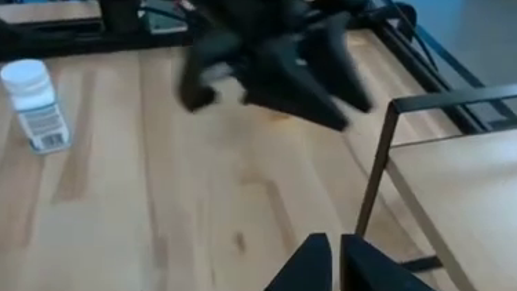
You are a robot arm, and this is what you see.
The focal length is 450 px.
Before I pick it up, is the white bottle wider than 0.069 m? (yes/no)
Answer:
no
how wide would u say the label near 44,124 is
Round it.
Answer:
0.04 m
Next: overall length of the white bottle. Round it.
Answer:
0.09 m
